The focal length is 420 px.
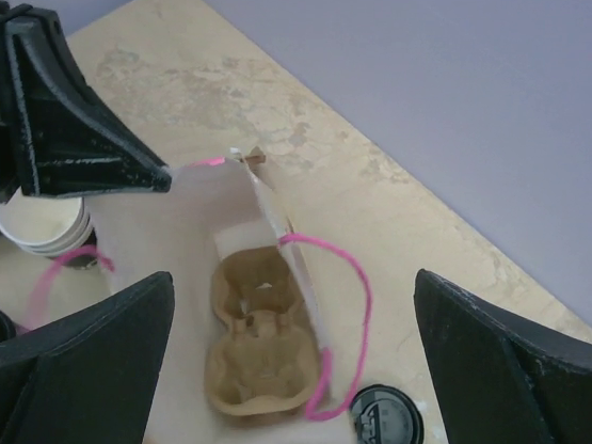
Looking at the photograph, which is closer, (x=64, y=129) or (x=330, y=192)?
(x=64, y=129)

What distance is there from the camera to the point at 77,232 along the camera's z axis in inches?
17.31

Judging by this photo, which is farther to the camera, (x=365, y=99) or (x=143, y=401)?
(x=365, y=99)

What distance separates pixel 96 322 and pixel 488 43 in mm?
455

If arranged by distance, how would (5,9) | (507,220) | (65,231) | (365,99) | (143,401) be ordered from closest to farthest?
(143,401) → (5,9) → (65,231) → (507,220) → (365,99)

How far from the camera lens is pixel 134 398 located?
11.1 cm

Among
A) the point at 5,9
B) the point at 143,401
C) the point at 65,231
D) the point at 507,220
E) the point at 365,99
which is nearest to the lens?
the point at 143,401

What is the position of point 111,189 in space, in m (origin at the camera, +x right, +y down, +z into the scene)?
(-0.120, -0.021, 0.272)

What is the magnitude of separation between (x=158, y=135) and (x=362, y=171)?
314 millimetres

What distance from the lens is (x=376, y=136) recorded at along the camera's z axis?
649 mm

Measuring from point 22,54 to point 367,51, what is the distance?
1.417 feet

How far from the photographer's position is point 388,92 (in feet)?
1.870

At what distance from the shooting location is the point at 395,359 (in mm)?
535

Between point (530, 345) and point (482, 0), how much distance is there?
0.418 meters

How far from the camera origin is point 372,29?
52.0 cm

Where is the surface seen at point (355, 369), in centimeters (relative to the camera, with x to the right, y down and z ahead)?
(7.5, 18.6, 52.5)

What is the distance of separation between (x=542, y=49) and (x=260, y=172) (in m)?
0.379

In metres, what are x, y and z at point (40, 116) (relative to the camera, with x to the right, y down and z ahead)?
(-0.143, -0.059, 0.234)

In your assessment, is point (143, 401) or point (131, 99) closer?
point (143, 401)

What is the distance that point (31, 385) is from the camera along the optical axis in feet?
0.224

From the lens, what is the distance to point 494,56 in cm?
42.7

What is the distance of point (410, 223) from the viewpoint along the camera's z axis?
2.009 feet
